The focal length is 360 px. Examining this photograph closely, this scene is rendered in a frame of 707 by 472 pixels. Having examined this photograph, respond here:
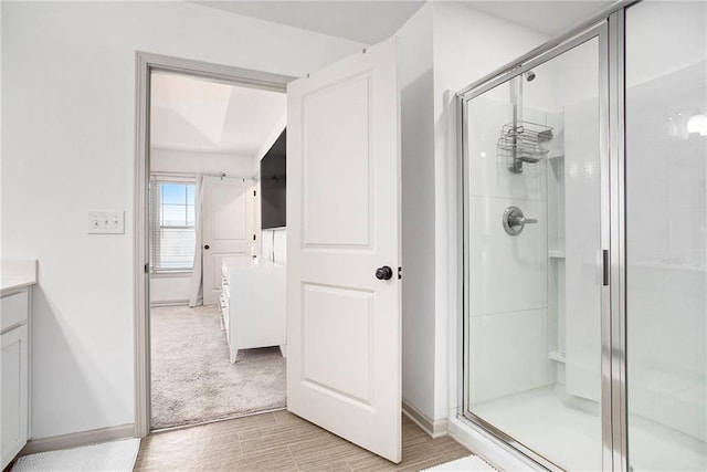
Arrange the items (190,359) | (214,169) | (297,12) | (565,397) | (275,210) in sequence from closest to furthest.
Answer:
(565,397)
(297,12)
(190,359)
(275,210)
(214,169)

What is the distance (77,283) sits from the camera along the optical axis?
1843mm

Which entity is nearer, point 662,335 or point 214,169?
point 662,335

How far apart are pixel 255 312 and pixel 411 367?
1535 millimetres

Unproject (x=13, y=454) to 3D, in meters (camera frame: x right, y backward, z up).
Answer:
(-1.46, -1.57, -0.94)

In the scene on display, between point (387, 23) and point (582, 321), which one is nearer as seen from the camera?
point (582, 321)

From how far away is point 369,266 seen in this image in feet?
5.97

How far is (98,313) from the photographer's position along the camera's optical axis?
6.15 ft

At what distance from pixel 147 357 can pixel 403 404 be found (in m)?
1.51

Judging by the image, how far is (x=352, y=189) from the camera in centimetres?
189

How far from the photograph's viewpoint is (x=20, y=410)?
1634 mm

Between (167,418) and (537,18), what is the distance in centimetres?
330

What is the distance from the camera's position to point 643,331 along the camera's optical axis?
4.63 ft

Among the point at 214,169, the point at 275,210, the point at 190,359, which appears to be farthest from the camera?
the point at 214,169

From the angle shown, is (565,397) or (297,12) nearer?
(565,397)

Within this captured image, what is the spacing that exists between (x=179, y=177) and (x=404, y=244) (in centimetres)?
479

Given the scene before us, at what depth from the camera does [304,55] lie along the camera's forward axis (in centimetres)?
230

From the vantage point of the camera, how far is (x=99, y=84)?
6.16ft

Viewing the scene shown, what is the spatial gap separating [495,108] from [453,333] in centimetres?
125

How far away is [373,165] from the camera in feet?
5.95

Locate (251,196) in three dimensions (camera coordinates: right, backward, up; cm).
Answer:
(-172, -613, 67)

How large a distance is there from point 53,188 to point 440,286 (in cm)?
205

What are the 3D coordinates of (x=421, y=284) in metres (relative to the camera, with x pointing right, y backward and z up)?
(0.40, -2.14, -0.29)
